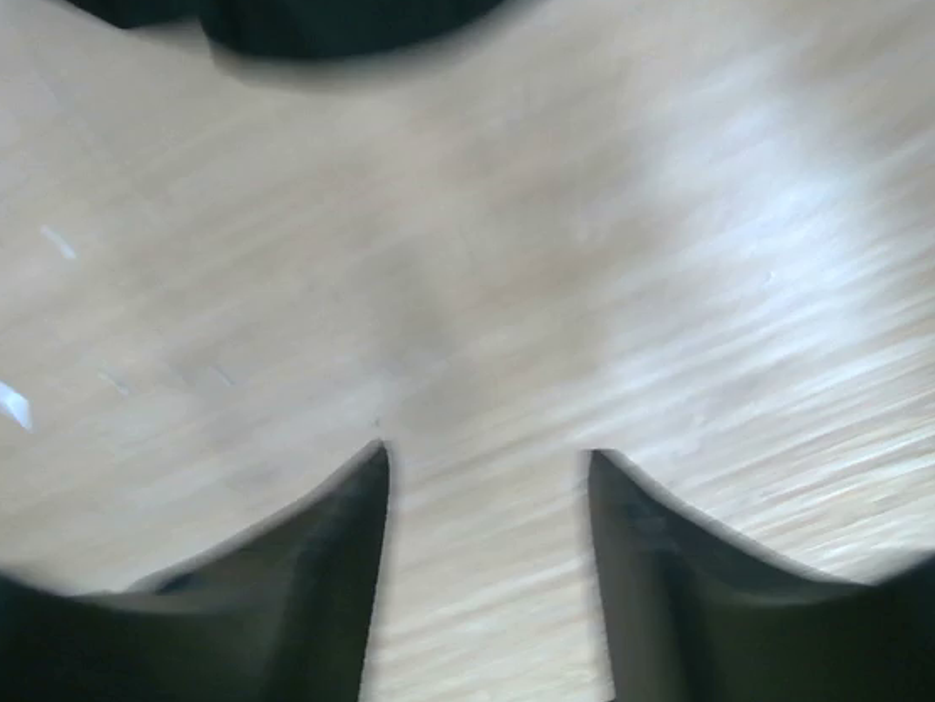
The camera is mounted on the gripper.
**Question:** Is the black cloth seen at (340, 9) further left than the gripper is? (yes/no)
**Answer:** Yes.

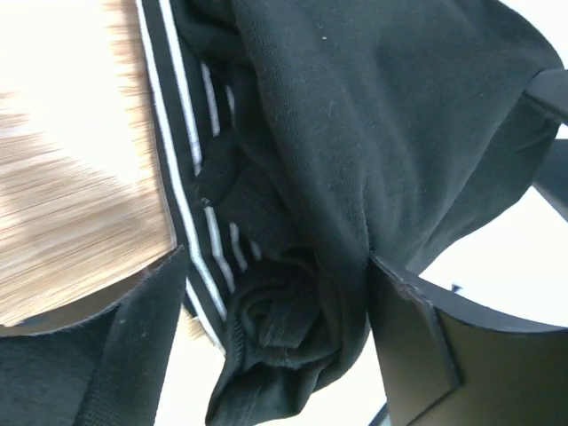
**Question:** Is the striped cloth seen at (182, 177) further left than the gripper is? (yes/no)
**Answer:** Yes.

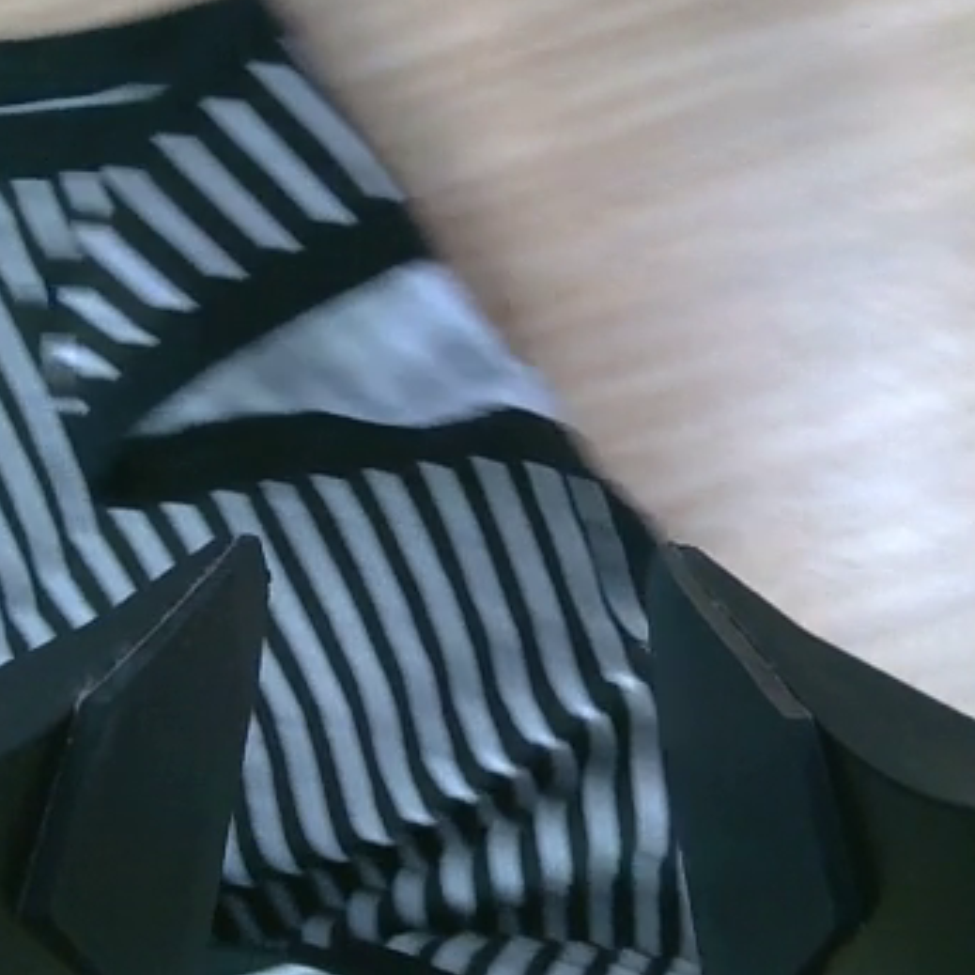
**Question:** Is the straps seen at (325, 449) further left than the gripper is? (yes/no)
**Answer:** Yes.

